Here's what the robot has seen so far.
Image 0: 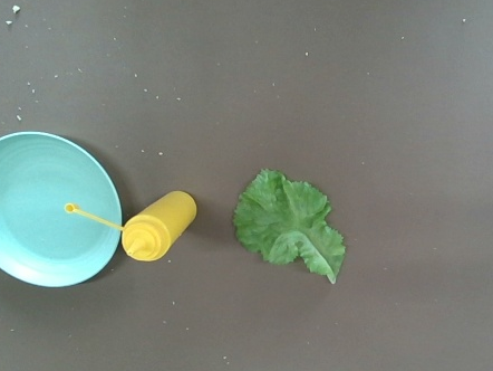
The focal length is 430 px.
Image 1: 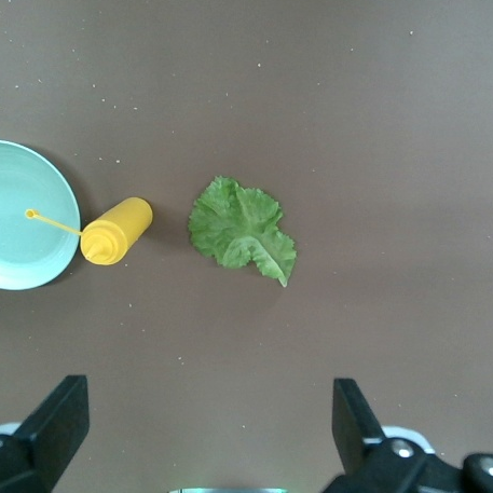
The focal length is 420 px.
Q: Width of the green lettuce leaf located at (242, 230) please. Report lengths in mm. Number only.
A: 148
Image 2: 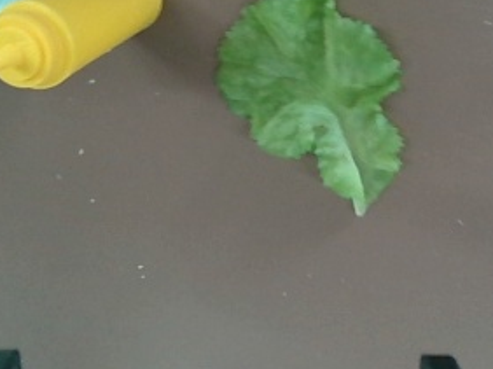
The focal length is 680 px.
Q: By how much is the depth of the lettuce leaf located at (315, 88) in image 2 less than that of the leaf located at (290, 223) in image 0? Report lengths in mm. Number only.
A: 93
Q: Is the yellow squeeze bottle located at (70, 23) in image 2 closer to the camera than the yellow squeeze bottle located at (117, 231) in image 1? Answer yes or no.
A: Yes
